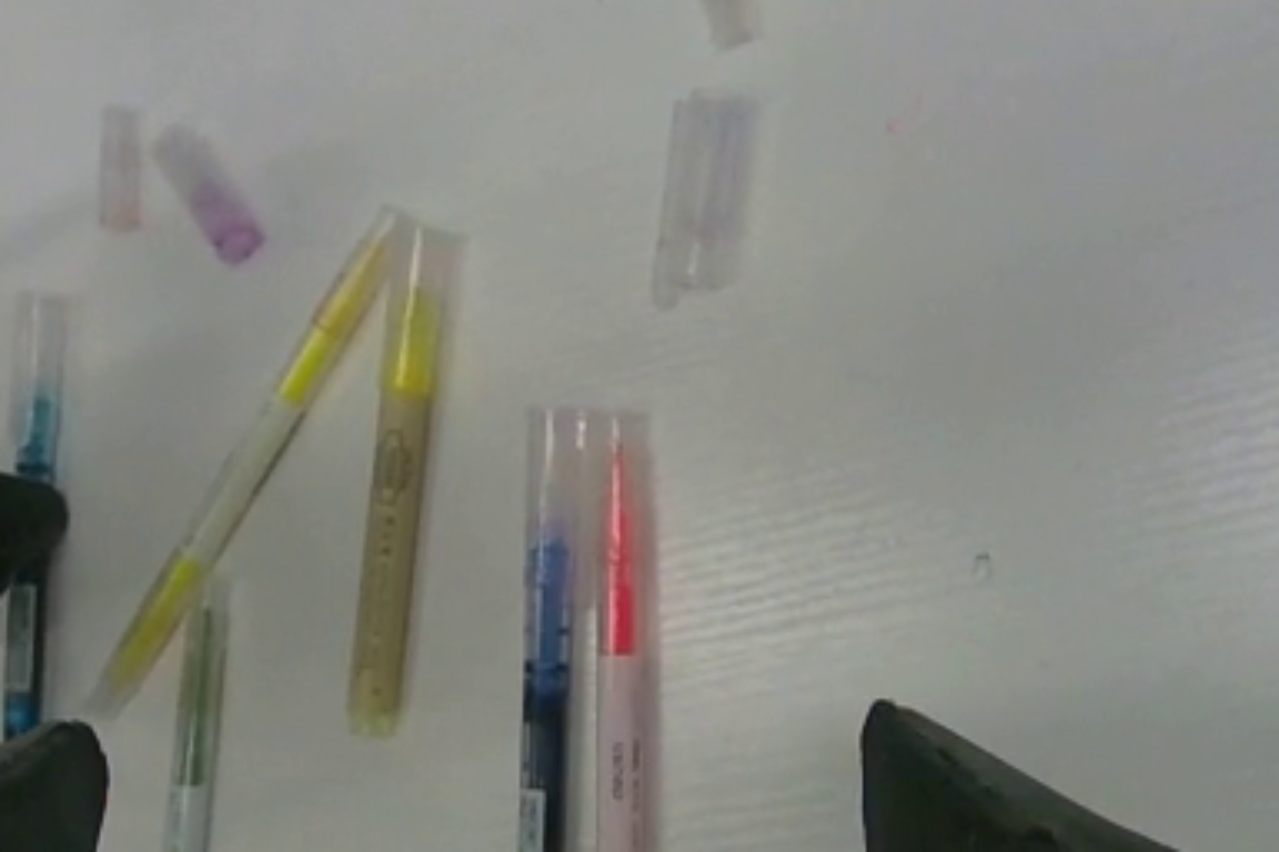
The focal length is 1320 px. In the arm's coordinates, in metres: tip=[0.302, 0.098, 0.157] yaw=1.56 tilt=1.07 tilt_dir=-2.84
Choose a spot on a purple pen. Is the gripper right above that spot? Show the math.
Purple pen: pixel (188, 158)
Spot straight below the gripper: (818, 734)
Gap right in the picture ≈ -0.161 m
Gap up in the picture ≈ 0.152 m
Picture right, in the arm's axes = (cos(yaw), sin(yaw)) = (cos(1.56), sin(1.56)) = (0.011, 1.000)
Picture up, in the arm's axes = (-sin(yaw), cos(yaw)) = (-1.000, 0.011)
Move = gap right × picture right + gap up × picture up = -0.161 × (0.011, 1.000) + 0.152 × (-1.000, 0.011) = (-0.154, -0.159) m
New position = tip + move = (0.302, 0.098) + (-0.154, -0.159) = (0.148, -0.061) m
Length of the move = √((-0.154)² + (-0.159)²) = 0.221 m
Lined up (within 0.02 m)? 0.221 ≥ 0.02, so no
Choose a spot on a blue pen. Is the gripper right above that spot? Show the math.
Blue pen: pixel (557, 430)
Spot straight below the gripper: (818, 734)
Gap right in the picture ≈ -0.055 m
Gap up in the picture ≈ 0.066 m
Picture right, in the arm's axes = (cos(yaw), sin(yaw)) = (cos(1.56), sin(1.56)) = (0.011, 1.000)
Picture up, in the arm's axes = (-sin(yaw), cos(yaw)) = (-1.000, 0.011)
Move = gap right × picture right + gap up × picture up = -0.055 × (0.011, 1.000) + 0.066 × (-1.000, 0.011) = (-0.067, -0.054) m
New position = tip + move = (0.302, 0.098) + (-0.067, -0.054) = (0.235, 0.044) m
Length of the move = √((-0.067)² + (-0.054)²) = 0.086 m
Lined up (within 0.02 m)? 0.086 ≥ 0.02, so no
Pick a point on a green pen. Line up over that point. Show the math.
Green pen: pixel (188, 840)
Spot straight below the gripper: (818, 734)
Gap right in the picture ≈ -0.164 m
Gap up in the picture ≈ -0.027 m
Picture right, in the arm's axes = (cos(yaw), sin(yaw)) = (cos(1.56), sin(1.56)) = (0.011, 1.000)
Picture up, in the arm's axes = (-sin(yaw), cos(yaw)) = (-1.000, 0.011)
Move = gap right × picture right + gap up × picture up = -0.164 × (0.011, 1.000) + (-0.027) × (-1.000, 0.011) = (0.025, -0.164) m
New position = tip + move = (0.302, 0.098) + (0.025, -0.164) = (0.327, -0.066) m
Length of the move = √(0.025² + (-0.164)²) = 0.166 m
Lined up already (within 0.02 m)? 0.166 ≥ 0.02, so no
